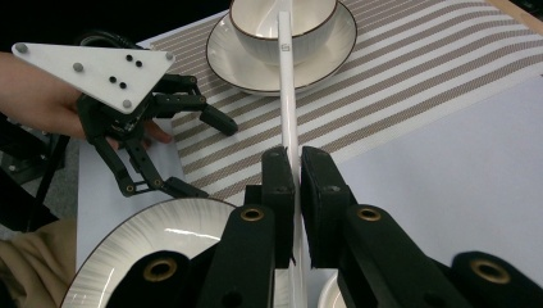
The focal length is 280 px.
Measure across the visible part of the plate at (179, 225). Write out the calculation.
Actual size ≈ 13.6 cm
Edges: (68, 289), (223, 202)
Apparent size = sqrt((223 - 68)^2 + (289 - 202)^2) = 178 px
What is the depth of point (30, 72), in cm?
24.2
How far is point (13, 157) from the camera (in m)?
1.209
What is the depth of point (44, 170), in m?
1.233
